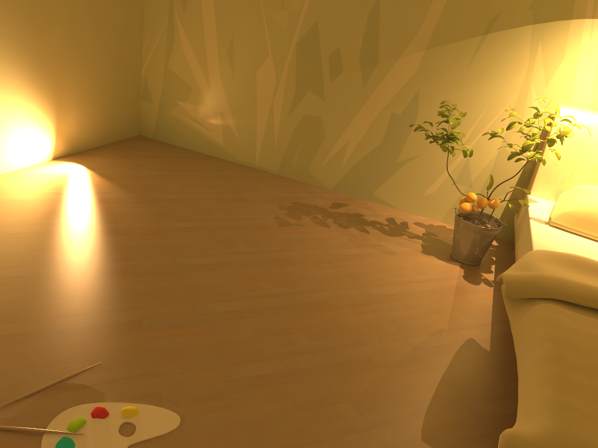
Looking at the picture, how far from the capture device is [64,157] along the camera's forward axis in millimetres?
3371

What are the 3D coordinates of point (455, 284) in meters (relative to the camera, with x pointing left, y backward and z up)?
(-0.80, -2.66, -0.31)

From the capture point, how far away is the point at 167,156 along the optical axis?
12.2 feet

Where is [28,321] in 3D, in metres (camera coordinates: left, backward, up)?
(0.97, -1.86, -0.35)

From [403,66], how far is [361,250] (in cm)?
121

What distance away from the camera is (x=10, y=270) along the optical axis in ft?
6.96

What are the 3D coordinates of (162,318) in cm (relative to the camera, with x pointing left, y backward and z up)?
(53, -200, -36)

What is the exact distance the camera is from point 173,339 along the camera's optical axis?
1.90 meters

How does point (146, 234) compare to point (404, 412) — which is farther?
point (146, 234)

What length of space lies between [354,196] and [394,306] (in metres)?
1.36

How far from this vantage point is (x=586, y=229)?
8.12 feet

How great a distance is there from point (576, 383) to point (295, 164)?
8.52ft

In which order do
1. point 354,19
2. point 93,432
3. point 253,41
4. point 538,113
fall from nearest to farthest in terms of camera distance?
1. point 93,432
2. point 538,113
3. point 354,19
4. point 253,41

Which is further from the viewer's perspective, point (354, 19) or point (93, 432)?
point (354, 19)

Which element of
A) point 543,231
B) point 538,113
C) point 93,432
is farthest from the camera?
point 538,113

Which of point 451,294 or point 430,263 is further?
point 430,263

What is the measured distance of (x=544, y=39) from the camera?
289 cm

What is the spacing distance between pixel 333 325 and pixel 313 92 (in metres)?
1.85

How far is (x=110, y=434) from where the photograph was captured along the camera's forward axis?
4.82 feet

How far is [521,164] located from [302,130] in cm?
142

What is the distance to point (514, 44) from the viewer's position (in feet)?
9.67

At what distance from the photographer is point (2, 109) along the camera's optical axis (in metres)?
2.86

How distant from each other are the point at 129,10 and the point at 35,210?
5.53 feet
